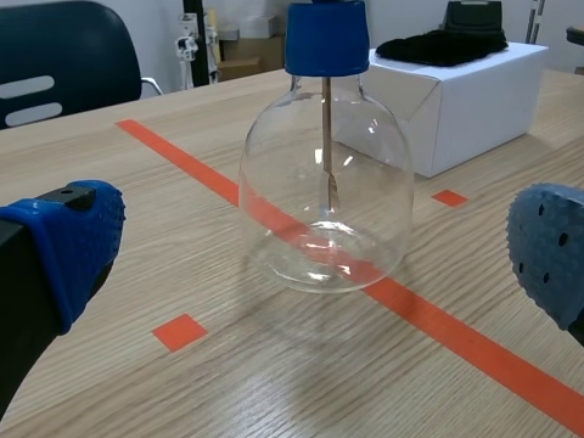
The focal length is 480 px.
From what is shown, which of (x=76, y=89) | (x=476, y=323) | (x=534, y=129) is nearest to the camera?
(x=476, y=323)

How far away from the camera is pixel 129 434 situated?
0.186 metres

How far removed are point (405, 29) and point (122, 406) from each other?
2.841m

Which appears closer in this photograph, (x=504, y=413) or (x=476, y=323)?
(x=504, y=413)

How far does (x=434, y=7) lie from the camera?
2646 millimetres

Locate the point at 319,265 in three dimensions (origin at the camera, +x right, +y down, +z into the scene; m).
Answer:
(0.013, 0.022, 0.230)

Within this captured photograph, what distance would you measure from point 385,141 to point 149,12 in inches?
86.42

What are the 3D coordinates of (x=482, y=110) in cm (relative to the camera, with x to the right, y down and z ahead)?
(15.1, -8.7, 38.3)

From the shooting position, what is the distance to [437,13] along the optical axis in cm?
266.1

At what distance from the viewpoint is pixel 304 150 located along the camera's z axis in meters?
0.216

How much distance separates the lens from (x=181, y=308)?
0.249 m

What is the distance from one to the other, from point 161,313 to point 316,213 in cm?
9.8

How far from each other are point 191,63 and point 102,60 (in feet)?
3.677

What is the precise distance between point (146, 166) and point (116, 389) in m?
0.241

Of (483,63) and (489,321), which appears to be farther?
(483,63)

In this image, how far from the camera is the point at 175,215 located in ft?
1.091

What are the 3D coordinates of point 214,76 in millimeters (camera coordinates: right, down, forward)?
(-358, -661, 2180)

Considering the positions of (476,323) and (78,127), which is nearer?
(476,323)

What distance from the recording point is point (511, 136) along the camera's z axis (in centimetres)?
43.5

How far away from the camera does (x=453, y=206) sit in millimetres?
338

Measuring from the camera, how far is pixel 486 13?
7.232ft

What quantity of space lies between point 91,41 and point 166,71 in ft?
4.815

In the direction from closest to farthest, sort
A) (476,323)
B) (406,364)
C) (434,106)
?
(406,364), (476,323), (434,106)
